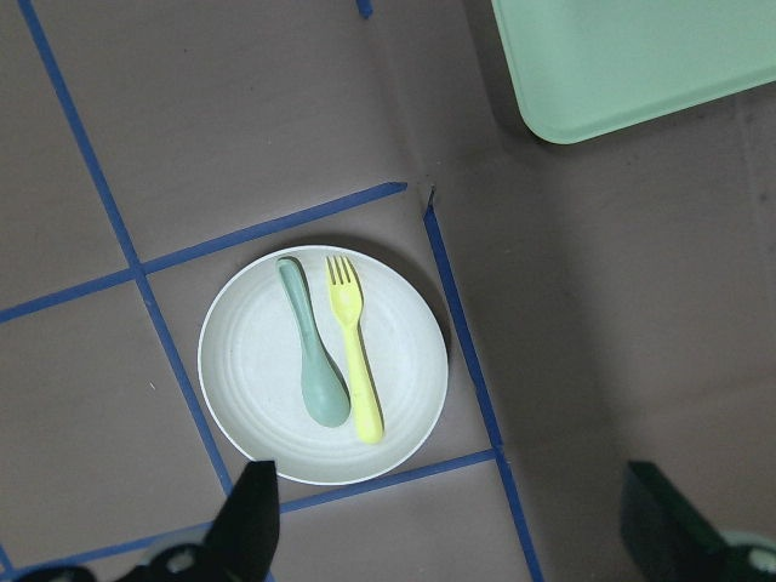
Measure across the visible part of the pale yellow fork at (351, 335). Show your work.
Actual span ~ 16.1 cm
Endpoints: (339, 255), (369, 443)
Apparent span = sqrt((369 - 339)**2 + (443 - 255)**2) = 190 px
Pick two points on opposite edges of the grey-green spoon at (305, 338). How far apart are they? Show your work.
Actual span ~ 15.1 cm
Endpoints: (279, 258), (335, 426)
Apparent span = sqrt((335 - 279)**2 + (426 - 258)**2) = 177 px
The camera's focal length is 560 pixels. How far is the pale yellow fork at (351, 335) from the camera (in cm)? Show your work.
Depth = focal length * actual span / apparent span = 560 * 16.1 / 190 = 47.5 cm
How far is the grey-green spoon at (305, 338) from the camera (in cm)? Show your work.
Depth = focal length * actual span / apparent span = 560 * 15.1 / 177 = 47.8 cm
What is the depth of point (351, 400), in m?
0.476
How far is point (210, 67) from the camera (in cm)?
42.4
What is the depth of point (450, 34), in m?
0.411
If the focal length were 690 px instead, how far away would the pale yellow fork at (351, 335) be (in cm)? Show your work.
Depth = focal length * actual span / apparent span = 690 * 16.1 / 190 = 58.5 cm
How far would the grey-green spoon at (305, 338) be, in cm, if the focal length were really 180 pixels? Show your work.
Depth = focal length * actual span / apparent span = 180 * 15.1 / 177 = 15.4 cm
